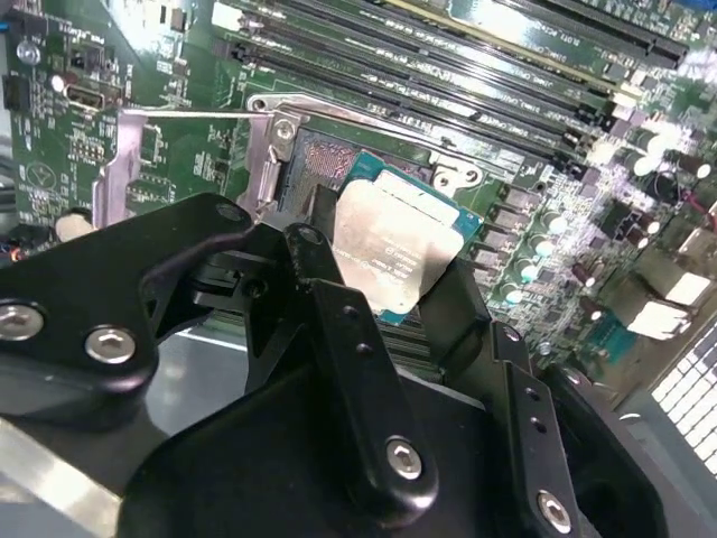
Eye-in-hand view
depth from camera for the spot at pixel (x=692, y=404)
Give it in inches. About 8 inches from the camera.
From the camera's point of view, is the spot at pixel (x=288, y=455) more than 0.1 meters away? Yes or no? No.
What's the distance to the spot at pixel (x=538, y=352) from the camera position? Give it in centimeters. Roughly 25 centimeters.
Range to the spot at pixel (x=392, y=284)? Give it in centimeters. Its depth is about 16 centimeters.
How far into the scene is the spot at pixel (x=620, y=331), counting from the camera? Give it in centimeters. The depth is 23 centimeters.
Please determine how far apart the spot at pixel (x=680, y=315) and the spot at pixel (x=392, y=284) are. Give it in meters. Estimated: 0.14 meters.
